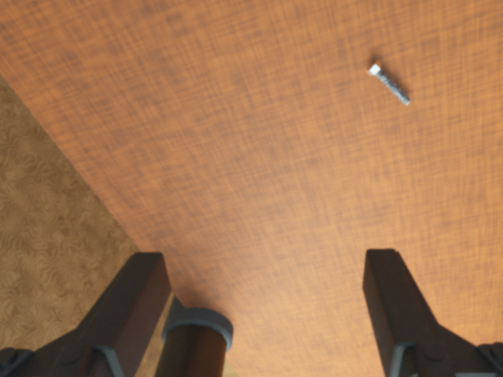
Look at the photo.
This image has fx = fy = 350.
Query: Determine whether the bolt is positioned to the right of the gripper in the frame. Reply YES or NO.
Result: YES
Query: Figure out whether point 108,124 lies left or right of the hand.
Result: left
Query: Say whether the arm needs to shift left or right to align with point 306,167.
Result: right
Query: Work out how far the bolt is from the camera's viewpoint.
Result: about 26.5 centimeters
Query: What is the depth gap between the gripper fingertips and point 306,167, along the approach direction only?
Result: about 20.2 centimeters
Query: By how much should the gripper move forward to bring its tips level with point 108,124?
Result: about 19.5 centimeters
